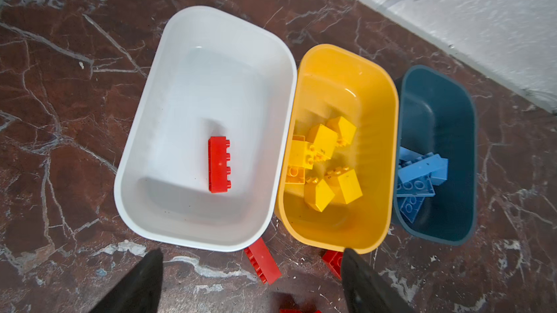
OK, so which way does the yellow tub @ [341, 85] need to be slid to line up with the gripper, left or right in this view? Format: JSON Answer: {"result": "left"}
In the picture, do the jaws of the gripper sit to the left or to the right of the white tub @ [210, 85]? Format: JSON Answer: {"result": "right"}
